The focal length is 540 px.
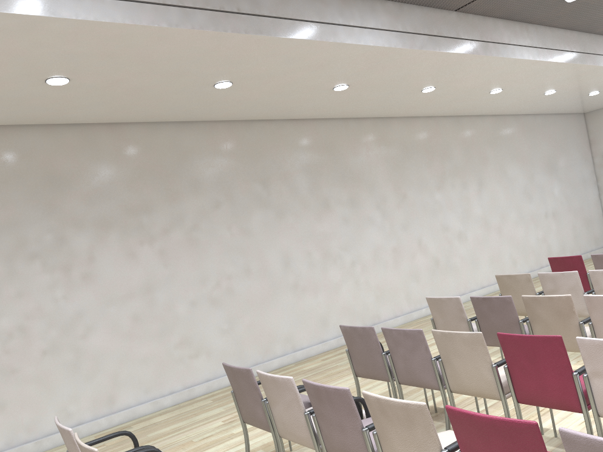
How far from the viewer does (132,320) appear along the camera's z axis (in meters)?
6.41

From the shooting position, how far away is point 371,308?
8.65 meters

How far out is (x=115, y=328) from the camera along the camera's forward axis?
20.6 feet

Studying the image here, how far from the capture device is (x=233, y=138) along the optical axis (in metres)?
7.52

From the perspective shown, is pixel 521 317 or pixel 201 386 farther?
pixel 521 317

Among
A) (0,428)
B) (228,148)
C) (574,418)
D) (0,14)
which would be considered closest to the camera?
(0,14)

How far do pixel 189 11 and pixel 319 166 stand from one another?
437 centimetres

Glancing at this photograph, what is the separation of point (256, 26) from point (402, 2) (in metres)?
1.96

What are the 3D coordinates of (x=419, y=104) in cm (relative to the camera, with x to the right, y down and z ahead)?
(192, -197, 874)

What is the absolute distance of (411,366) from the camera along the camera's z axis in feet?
14.3

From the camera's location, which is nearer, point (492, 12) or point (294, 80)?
point (294, 80)

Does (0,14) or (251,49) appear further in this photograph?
(251,49)

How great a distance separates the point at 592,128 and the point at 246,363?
1101 centimetres

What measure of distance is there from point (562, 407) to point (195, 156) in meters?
5.25

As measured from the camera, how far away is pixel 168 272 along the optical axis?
674cm

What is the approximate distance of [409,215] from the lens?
30.9 ft

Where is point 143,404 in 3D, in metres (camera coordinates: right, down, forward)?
(-1.86, 2.10, 6.33)

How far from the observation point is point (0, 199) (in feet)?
18.9

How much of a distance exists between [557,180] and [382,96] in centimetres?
678

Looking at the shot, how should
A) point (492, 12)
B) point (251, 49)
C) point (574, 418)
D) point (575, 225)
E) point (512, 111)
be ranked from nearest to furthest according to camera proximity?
point (574, 418), point (251, 49), point (492, 12), point (512, 111), point (575, 225)

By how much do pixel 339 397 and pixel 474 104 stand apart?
7822 mm

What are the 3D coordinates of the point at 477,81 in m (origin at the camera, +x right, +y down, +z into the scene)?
(2.55, -2.10, 7.82)

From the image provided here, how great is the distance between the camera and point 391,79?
22.4 feet
